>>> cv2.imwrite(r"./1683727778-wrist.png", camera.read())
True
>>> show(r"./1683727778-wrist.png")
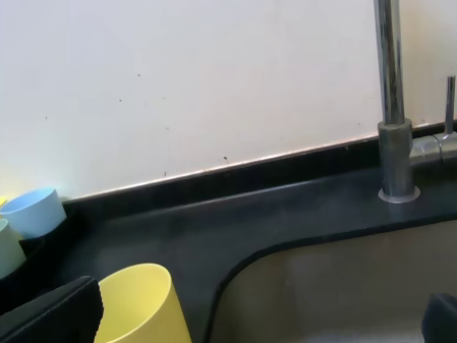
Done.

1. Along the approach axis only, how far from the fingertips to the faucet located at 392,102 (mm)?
about 298 millimeters
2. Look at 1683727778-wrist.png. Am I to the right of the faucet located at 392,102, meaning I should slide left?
no
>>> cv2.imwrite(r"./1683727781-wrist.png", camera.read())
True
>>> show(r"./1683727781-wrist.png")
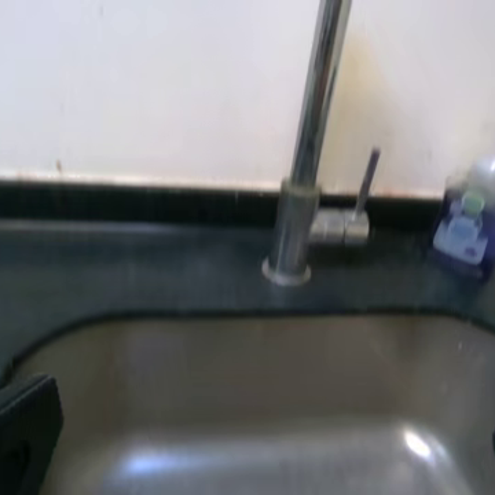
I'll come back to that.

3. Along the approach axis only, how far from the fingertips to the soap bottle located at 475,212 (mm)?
about 369 millimeters
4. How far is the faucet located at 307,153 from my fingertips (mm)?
about 314 millimeters
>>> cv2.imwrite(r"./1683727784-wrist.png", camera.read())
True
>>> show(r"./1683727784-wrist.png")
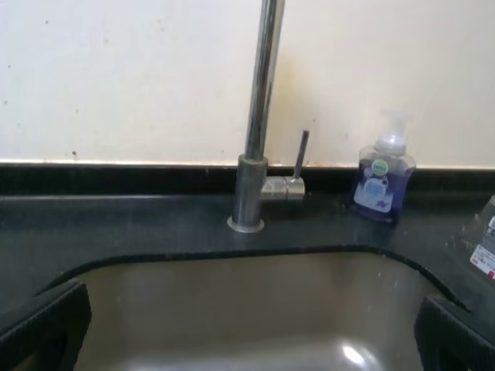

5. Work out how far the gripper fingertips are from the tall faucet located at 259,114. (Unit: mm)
about 317 millimeters
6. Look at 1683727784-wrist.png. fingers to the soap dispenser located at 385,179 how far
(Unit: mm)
about 432 millimeters
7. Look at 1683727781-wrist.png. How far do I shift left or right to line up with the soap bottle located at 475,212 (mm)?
right: 200 millimeters
